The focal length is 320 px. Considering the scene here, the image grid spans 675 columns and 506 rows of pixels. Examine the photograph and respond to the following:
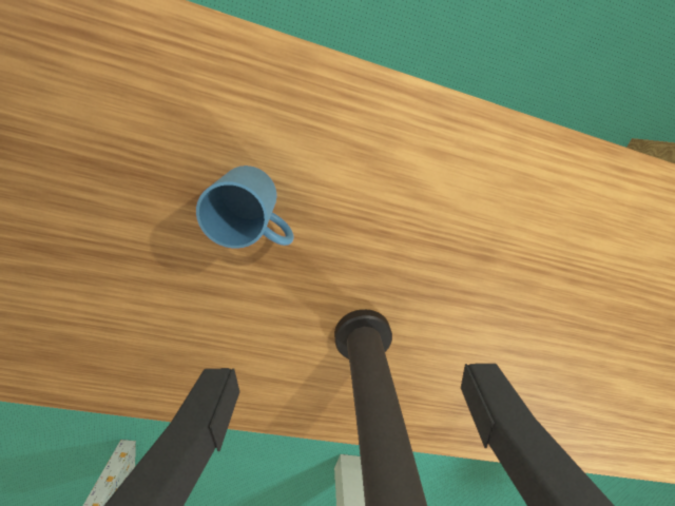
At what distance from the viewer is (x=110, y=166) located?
390 millimetres

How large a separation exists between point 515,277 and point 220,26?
0.504 m

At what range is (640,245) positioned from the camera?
48.5cm

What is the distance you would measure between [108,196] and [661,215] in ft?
2.481

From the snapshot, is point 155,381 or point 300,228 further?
point 155,381

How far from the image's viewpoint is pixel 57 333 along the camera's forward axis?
1.582 ft

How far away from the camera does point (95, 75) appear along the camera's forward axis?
0.350 m

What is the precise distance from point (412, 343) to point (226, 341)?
300 mm

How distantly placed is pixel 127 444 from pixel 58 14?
1961mm

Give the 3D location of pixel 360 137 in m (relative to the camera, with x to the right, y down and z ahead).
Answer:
(0.028, -0.141, 0.395)

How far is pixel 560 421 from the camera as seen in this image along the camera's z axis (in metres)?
0.642

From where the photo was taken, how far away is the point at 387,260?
0.468 m

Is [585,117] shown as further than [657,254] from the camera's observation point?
Yes

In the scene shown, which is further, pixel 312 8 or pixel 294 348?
pixel 312 8

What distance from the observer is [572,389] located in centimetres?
60.7

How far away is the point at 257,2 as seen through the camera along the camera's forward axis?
3.128 feet

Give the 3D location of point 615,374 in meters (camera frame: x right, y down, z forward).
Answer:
(0.513, 0.225, 0.598)
